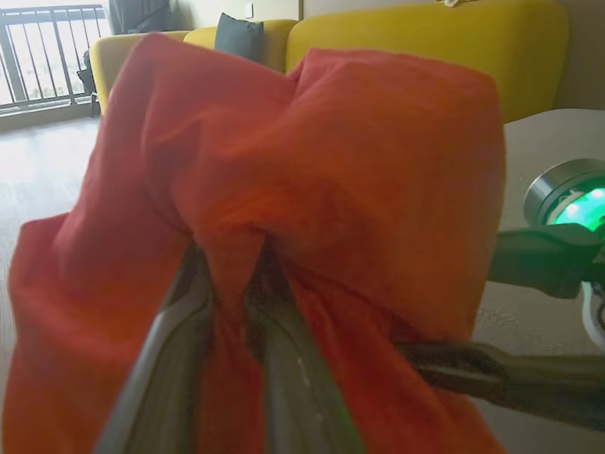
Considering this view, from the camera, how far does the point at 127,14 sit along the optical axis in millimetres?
2838

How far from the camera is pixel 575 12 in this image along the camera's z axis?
1.155m

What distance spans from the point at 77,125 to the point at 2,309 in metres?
2.132

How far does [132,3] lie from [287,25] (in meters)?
1.952

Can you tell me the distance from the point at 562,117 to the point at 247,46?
1285 millimetres

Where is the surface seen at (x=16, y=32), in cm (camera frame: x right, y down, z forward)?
(-214.5, -146.7, 246.7)

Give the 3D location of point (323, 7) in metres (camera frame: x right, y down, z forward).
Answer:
(0.104, -1.057, 1.808)

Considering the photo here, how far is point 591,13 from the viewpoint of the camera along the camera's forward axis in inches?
44.59

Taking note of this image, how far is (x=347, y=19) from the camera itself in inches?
57.93

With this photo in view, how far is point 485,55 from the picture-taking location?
1.179m

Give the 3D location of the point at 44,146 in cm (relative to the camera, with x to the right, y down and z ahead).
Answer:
(-158.6, -49.0, 212.0)

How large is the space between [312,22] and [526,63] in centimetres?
83.7

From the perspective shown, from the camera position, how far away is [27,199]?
145.8cm

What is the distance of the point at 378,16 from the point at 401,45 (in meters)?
0.166

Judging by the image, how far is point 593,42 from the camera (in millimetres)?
1157

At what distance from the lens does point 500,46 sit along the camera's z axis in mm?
1150

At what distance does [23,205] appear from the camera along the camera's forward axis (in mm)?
1403
